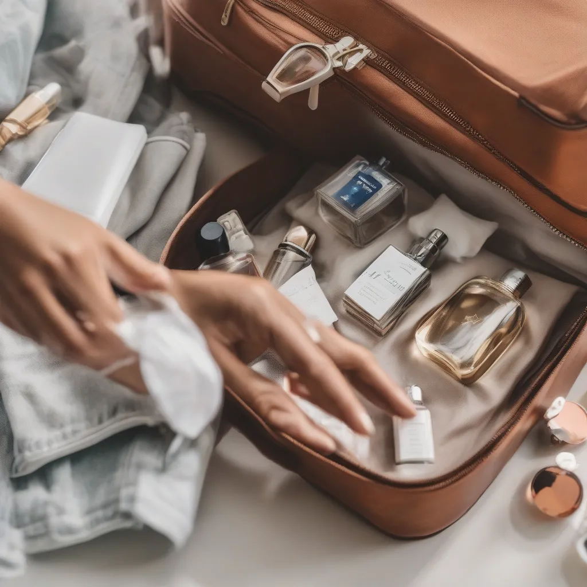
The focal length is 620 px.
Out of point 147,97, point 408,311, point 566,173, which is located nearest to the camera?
point 566,173

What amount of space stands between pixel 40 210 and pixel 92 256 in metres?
0.05

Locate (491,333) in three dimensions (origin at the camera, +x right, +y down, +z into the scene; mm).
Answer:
(183, 37, 574)

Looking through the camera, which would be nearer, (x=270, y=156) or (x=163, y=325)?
(x=163, y=325)

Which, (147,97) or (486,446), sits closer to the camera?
(486,446)

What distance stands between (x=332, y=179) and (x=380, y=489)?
0.31 m

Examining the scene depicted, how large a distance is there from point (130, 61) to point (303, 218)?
0.96ft

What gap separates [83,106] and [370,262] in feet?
1.27

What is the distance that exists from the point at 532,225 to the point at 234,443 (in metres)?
0.36

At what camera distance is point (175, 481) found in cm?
52

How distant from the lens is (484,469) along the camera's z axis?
1.62 feet

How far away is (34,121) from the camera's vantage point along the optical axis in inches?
27.5

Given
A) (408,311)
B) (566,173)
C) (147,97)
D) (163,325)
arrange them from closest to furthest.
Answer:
(163,325), (566,173), (408,311), (147,97)

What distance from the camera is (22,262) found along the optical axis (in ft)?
1.29

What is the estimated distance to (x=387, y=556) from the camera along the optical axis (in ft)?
1.77

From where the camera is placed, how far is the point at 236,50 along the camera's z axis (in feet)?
2.09

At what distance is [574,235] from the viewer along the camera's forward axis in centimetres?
55

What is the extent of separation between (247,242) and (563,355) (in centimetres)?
31

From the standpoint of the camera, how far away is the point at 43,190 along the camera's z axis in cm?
63

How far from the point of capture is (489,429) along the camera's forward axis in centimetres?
56

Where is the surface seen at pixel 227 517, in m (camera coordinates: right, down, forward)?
(-0.06, 0.20, 0.56)

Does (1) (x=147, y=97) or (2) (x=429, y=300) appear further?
(1) (x=147, y=97)

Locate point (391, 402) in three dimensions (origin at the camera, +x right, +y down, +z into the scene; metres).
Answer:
(0.08, 0.09, 0.49)
